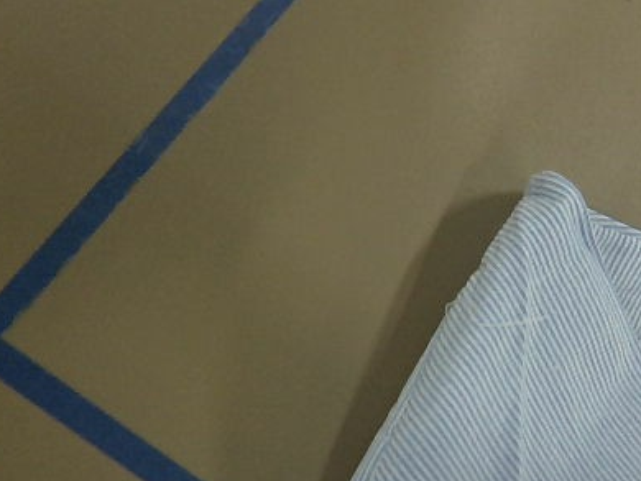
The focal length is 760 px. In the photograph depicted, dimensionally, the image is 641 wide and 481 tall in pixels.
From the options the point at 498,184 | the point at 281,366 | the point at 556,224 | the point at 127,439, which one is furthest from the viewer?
the point at 498,184

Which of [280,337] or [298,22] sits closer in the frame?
[280,337]

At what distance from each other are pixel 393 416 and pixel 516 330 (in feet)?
0.18

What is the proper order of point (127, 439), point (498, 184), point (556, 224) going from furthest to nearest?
point (498, 184), point (556, 224), point (127, 439)

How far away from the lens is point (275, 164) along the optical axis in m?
0.28

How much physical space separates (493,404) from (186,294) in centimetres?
11.4

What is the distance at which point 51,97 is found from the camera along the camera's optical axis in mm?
259

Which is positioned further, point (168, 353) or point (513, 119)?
point (513, 119)

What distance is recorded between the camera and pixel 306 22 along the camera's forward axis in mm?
296

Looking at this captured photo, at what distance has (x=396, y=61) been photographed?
30.5 cm

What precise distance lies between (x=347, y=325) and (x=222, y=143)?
79 mm

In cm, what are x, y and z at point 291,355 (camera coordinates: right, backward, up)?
(-1.0, -26.6, -4.0)

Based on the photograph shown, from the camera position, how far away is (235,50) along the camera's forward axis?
0.931ft

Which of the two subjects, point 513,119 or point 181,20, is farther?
point 513,119

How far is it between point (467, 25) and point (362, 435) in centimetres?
17.4

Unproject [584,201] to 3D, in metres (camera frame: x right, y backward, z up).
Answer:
(0.111, -0.319, 0.017)

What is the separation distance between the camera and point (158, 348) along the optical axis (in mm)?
252

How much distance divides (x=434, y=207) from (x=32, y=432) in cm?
16.2

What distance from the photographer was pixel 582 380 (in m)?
0.29

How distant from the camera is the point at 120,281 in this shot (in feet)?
0.83

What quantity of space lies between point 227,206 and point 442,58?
0.11 meters

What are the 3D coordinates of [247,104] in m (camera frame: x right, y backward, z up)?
(-0.027, -0.280, 0.050)

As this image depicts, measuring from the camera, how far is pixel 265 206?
0.27 metres
